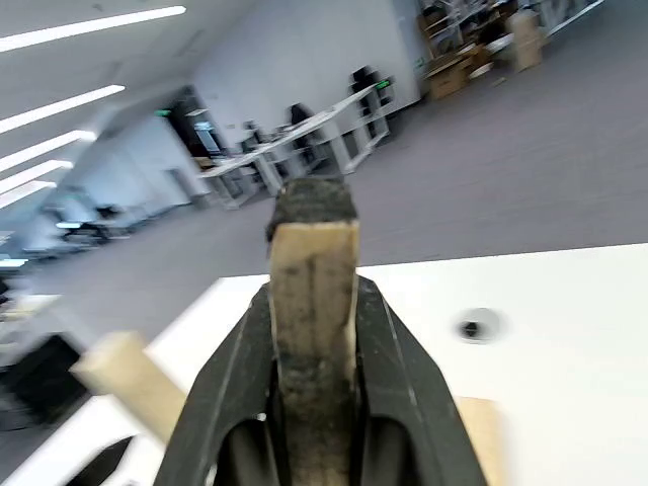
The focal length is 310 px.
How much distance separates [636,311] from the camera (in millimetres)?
308

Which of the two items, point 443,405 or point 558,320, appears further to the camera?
point 558,320

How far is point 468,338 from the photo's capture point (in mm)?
377

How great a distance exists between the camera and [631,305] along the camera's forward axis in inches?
12.41

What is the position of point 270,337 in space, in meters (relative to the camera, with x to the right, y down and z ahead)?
(-0.011, 0.017, 0.067)

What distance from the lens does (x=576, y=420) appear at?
25.7 cm

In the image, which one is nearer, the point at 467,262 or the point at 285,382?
the point at 285,382

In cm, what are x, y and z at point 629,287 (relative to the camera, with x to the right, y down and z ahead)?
(33.5, 2.8, 33.2)

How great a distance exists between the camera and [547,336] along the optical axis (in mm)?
333

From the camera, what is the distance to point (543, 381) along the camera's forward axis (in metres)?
0.298

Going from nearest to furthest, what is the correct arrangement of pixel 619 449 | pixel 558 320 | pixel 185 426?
pixel 185 426 → pixel 619 449 → pixel 558 320

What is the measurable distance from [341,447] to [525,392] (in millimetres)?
315

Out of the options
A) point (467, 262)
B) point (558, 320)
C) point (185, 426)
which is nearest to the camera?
point (185, 426)

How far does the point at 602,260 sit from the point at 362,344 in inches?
17.90

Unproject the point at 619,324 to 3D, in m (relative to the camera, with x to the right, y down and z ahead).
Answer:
(0.298, 0.063, 0.306)

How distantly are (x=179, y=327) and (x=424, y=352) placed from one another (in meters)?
0.837

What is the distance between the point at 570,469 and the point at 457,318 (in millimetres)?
197

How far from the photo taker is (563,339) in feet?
1.055

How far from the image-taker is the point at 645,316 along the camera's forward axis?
11.76 inches

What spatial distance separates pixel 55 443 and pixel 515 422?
2.558 feet

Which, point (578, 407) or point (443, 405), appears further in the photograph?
point (578, 407)

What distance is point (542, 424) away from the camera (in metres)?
0.267

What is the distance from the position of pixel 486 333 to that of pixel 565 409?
11.2 cm
